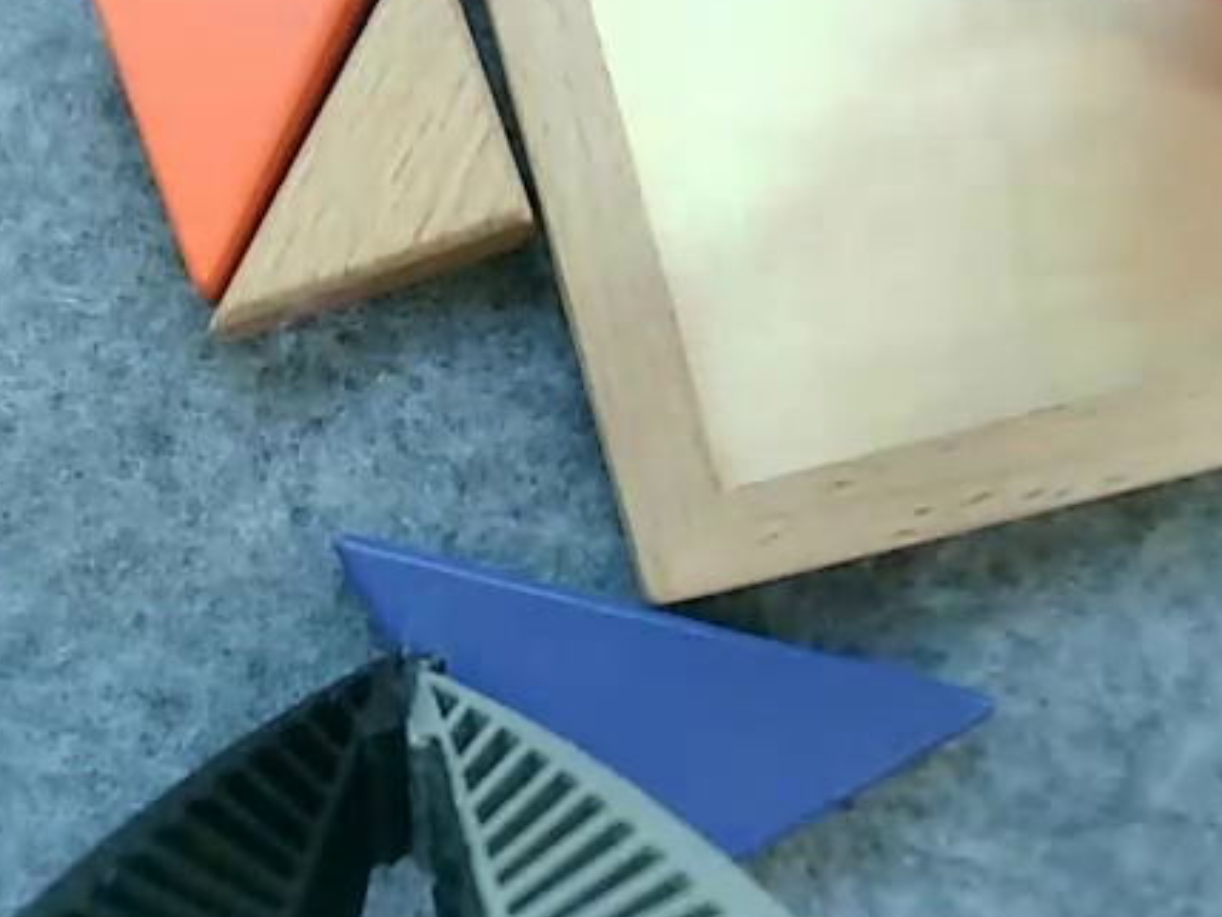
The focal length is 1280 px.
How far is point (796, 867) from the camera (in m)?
0.129
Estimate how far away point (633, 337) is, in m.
0.125
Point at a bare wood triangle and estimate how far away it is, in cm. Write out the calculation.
Pixel: (391, 180)
Opposite edges: (314, 120), (528, 233)
Size in the image = √((528 - 314)² + (233 - 120)²) = 242 px
True size ≈ 2.4 cm
Distance = focal length × true size / size in the image = 1280 × 2.4 / 242 = 12.7 cm
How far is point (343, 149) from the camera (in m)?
0.128
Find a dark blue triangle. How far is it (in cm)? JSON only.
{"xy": [687, 690], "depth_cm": 12.1}
